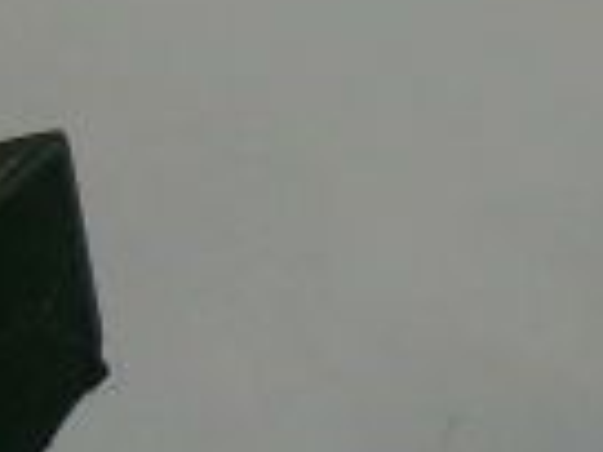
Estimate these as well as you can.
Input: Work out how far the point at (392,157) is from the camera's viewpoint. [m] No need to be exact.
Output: about 0.23 meters
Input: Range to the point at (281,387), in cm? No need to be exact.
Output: about 19 centimeters
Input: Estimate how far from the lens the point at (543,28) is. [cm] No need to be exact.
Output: about 26 centimeters
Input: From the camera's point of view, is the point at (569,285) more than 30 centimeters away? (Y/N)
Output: N
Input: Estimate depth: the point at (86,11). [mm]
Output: about 324 millimeters
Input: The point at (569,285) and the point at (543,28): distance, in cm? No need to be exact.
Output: about 10 centimeters
